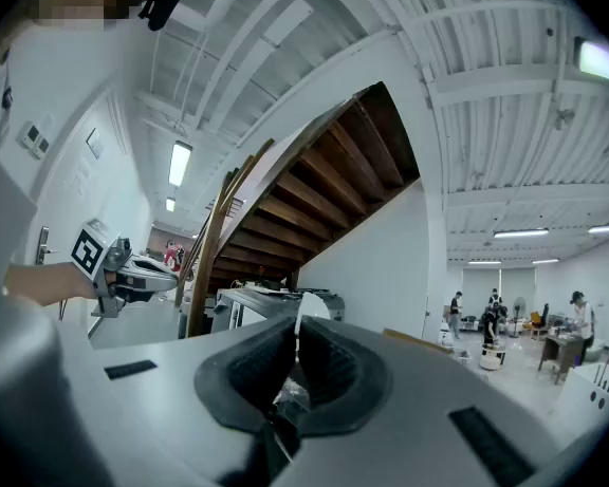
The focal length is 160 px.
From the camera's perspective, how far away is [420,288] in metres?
1.409

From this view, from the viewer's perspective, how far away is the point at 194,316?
148.8cm

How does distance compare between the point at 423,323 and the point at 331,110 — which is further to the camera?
the point at 423,323

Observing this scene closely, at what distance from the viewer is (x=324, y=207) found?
162.0cm

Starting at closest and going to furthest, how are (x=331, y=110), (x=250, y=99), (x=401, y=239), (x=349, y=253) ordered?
(x=331, y=110)
(x=250, y=99)
(x=401, y=239)
(x=349, y=253)

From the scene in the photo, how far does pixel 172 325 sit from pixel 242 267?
5.194 ft

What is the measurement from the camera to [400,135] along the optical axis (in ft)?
3.770

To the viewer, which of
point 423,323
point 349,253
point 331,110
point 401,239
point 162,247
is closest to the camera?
point 331,110

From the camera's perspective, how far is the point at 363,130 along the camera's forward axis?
3.466ft

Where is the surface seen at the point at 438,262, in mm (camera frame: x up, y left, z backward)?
(-243, -1634, -1634)

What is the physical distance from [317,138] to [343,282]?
63.22 inches

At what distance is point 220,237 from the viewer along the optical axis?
1726 mm

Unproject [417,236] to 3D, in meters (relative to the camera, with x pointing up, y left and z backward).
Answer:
(0.073, -1.225, -1.542)

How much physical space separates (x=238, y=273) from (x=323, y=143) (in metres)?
1.965

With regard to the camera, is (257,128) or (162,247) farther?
(162,247)

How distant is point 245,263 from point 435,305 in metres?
2.489

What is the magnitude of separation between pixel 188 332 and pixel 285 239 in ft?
5.190

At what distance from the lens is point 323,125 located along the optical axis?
912 millimetres

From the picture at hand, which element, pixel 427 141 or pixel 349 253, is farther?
pixel 349 253

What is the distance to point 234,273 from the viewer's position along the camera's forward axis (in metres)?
2.150

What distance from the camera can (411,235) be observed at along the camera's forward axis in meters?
1.578

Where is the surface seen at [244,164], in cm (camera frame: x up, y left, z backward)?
(82.3, 61.7, -148.1)

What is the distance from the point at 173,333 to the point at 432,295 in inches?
134.36
